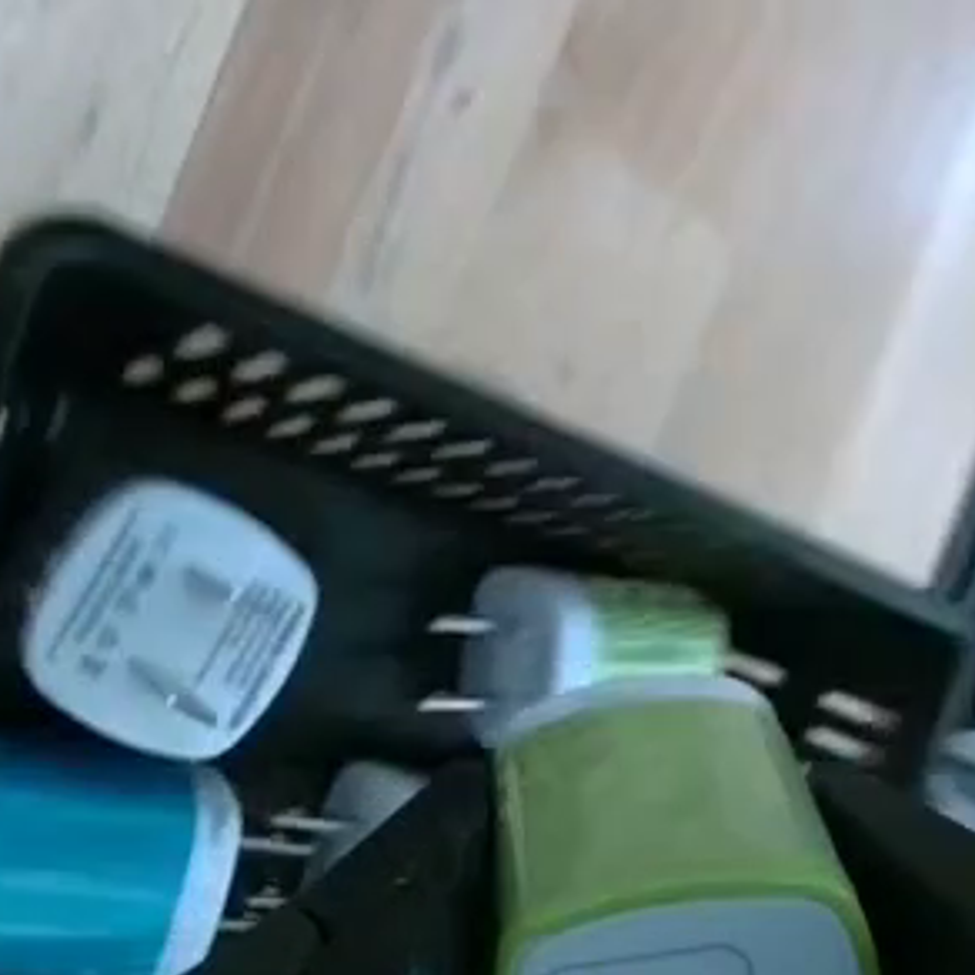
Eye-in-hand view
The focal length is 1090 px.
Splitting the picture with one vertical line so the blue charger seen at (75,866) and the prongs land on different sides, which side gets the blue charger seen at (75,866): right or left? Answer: left
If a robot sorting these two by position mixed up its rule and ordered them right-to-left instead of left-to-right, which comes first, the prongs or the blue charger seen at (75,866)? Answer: the prongs
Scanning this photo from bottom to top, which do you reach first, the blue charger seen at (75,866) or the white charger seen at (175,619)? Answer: the blue charger
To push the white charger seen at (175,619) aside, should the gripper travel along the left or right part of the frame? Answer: left
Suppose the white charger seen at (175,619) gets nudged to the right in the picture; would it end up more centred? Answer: yes
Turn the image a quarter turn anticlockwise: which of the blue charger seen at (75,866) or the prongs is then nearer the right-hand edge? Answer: the blue charger
